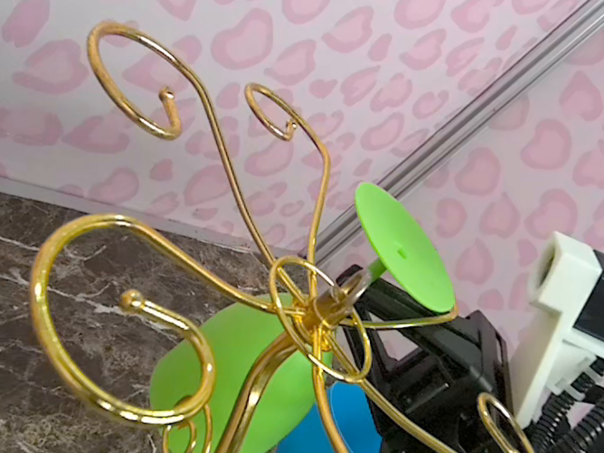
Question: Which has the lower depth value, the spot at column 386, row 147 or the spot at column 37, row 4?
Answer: the spot at column 37, row 4

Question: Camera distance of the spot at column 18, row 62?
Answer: 562mm

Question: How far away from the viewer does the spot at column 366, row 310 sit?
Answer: 319mm

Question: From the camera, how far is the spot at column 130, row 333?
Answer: 627mm

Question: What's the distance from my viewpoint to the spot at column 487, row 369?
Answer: 307mm

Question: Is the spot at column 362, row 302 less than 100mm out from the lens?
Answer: no

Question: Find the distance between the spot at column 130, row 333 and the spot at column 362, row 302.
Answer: 378mm

